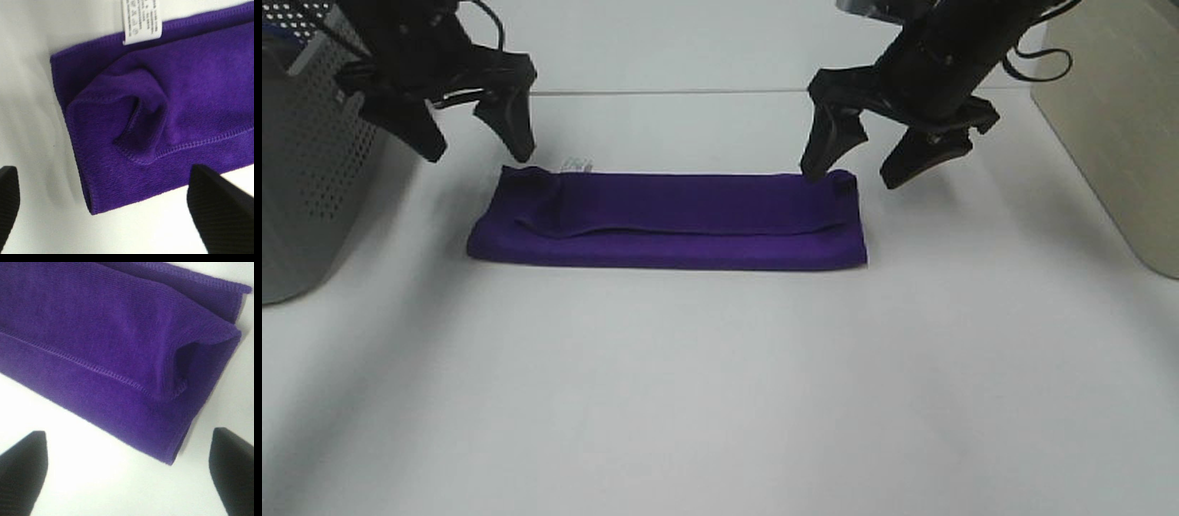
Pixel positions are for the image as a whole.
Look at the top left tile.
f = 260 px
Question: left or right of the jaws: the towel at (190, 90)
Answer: right

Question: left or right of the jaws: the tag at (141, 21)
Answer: right

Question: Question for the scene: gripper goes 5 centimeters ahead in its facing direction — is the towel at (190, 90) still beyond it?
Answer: yep

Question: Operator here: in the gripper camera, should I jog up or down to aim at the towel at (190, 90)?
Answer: up

